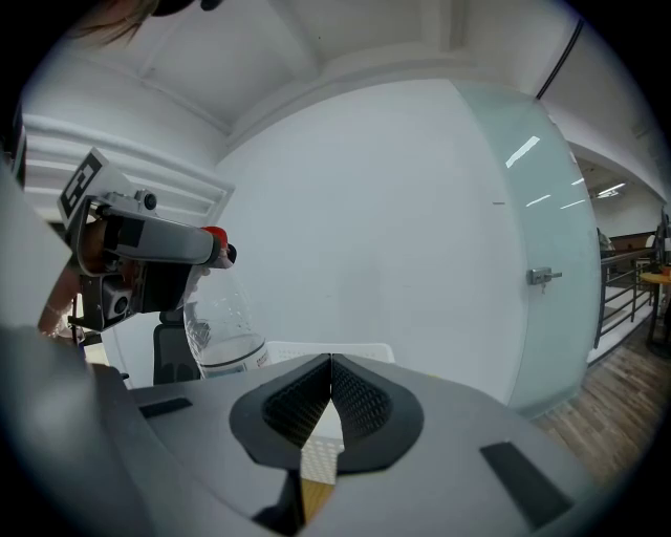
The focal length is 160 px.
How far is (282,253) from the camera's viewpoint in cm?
100.2

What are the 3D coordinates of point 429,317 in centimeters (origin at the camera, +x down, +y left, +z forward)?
(22.8, -48.9, 73.3)

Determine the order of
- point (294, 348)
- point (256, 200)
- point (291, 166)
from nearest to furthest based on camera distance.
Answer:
point (294, 348), point (291, 166), point (256, 200)

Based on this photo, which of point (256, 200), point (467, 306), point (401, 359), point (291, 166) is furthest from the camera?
point (256, 200)

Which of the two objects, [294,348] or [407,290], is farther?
[407,290]

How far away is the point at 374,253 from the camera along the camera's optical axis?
0.817m

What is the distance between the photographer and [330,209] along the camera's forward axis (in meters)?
0.887

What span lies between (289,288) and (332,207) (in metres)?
0.570

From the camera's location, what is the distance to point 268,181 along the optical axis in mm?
1030

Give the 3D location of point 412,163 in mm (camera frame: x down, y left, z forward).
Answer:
(-612, -433, 726)

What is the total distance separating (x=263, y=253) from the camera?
105.4 cm

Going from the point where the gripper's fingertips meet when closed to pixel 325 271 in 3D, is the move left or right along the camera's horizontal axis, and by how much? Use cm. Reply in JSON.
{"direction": "left", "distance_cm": 4.5}

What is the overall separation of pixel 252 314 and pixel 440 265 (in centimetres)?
128.2

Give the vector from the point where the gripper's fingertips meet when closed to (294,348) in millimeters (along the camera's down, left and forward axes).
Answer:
(162, 108, 312)

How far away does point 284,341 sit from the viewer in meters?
1.022

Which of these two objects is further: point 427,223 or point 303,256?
point 303,256

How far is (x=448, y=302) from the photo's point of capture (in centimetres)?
70.0

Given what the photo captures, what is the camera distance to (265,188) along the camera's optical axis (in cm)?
104.1

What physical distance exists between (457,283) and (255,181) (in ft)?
4.987

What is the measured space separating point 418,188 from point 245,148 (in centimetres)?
149.8

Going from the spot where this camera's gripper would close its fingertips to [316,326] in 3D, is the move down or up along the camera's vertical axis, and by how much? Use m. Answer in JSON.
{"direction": "down", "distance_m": 0.276}

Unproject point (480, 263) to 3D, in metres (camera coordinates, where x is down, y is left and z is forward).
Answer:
(-0.048, -0.745, 0.639)

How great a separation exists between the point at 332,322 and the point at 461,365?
0.789m

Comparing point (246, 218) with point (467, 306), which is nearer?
point (467, 306)

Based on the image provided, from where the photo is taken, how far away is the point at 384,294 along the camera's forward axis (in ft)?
2.648

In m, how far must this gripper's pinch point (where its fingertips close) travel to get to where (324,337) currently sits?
0.884

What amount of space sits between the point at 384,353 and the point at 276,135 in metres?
1.589
